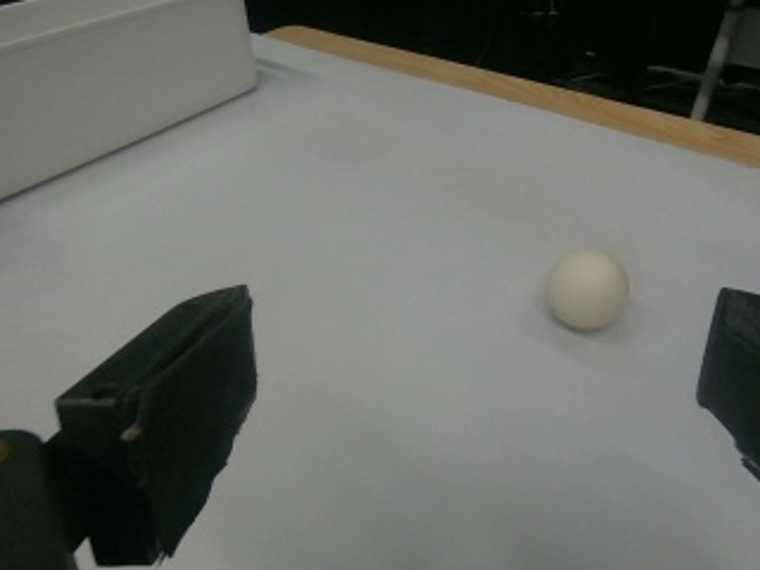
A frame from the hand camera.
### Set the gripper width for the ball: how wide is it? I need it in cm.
3.9

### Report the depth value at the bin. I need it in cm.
36.2

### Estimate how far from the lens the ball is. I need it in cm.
24.4

